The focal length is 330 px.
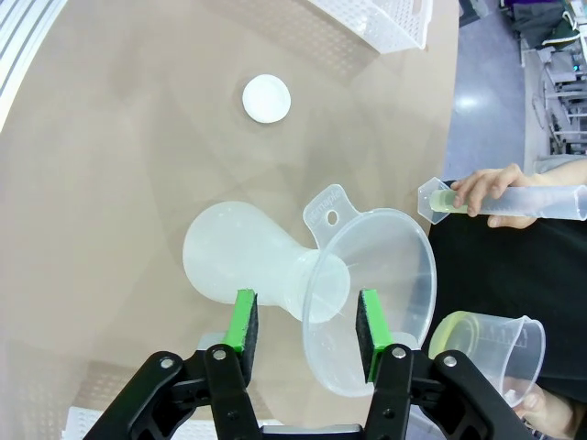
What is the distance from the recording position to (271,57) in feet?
1.158

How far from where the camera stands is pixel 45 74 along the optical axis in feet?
0.751

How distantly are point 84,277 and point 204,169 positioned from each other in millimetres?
160

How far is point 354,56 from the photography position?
0.416m

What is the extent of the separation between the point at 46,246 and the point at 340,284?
26.3 cm

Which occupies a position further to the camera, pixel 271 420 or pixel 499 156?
pixel 499 156

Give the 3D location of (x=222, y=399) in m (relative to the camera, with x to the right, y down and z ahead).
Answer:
(-0.020, 0.048, 0.081)

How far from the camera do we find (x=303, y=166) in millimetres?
386

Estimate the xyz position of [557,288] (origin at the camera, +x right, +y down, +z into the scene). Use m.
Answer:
(0.363, 0.088, 0.355)

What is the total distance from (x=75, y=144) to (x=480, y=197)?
1.400 ft

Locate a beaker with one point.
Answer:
(485, 344)

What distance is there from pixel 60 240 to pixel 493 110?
9.472 feet

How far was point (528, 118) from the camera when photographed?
277.9cm

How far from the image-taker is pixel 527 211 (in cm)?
30.1

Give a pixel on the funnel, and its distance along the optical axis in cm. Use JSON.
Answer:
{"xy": [380, 274], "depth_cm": 18.5}

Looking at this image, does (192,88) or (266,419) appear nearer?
(192,88)

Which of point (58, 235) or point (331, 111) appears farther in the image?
point (331, 111)

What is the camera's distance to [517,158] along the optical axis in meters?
2.585

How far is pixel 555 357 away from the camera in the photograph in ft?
1.077

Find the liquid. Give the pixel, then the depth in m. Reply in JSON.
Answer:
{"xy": [455, 331], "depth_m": 0.322}
